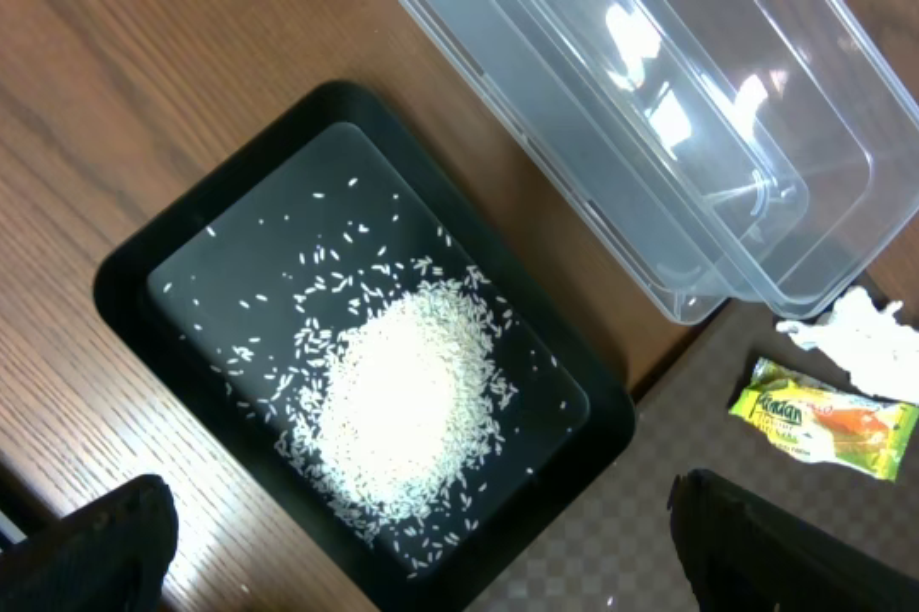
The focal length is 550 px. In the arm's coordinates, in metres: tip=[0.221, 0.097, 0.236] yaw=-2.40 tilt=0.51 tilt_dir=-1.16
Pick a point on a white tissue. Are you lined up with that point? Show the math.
White tissue: pixel (894, 357)
Going straight down, the gripper lands at: (344, 374)
Gap right in the picture ≈ 0.381 m
Gap up in the picture ≈ 0.009 m
Picture right, in the arm's axes = (cos(yaw), sin(yaw)) = (cos(-2.40), sin(-2.40)) = (-0.737, -0.675)
Picture up, in the arm's axes = (-sin(yaw), cos(yaw)) = (0.675, -0.737)
Move = gap right * picture right + gap up * picture up = 0.381 * (-0.737, -0.675) + 0.009 * (0.675, -0.737) = (-0.275, -0.264) m
Target = tip + move = (0.221, 0.097) + (-0.275, -0.264) = (-0.054, -0.167) m
Distance to move = sqrt((-0.275)^2 + (-0.264)^2) = 0.381 m
Lined up (within 0.02 m)? 0.381 >= 0.02, so no
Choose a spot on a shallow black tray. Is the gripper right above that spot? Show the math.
Shallow black tray: pixel (205, 252)
Going straight down, the gripper lands at: (344, 374)
Gap right in the picture ≈ -0.082 m
Gap up in the picture ≈ 0.072 m
Picture right, in the arm's axes = (cos(yaw), sin(yaw)) = (cos(-2.40), sin(-2.40)) = (-0.737, -0.675)
Picture up, in the arm's axes = (-sin(yaw), cos(yaw)) = (0.675, -0.737)
Move = gap right * picture right + gap up * picture up = -0.082 * (-0.737, -0.675) + 0.072 * (0.675, -0.737) = (0.109, 0.002) m
Target = tip + move = (0.221, 0.097) + (0.109, 0.002) = (0.330, 0.099) m
Distance to move = sqrt(0.109^2 + 0.002^2) = 0.109 m
Lined up (within 0.02 m)? 0.109 >= 0.02, so no
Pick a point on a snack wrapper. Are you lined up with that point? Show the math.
Snack wrapper: pixel (826, 425)
Going straight down, the gripper lands at: (344, 374)
Gap right in the picture ≈ 0.328 m
Gap up in the picture ≈ -0.037 m
Picture right, in the arm's axes = (cos(yaw), sin(yaw)) = (cos(-2.40), sin(-2.40)) = (-0.737, -0.675)
Picture up, in the arm's axes = (-sin(yaw), cos(yaw)) = (0.675, -0.737)
Move = gap right * picture right + gap up * picture up = 0.328 * (-0.737, -0.675) + (-0.037) * (0.675, -0.737) = (-0.267, -0.194) m
Target = tip + move = (0.221, 0.097) + (-0.267, -0.194) = (-0.046, -0.097) m
Distance to move = sqrt((-0.267)^2 + (-0.194)^2) = 0.330 m
Lined up (within 0.02 m)? 0.330 >= 0.02, so no
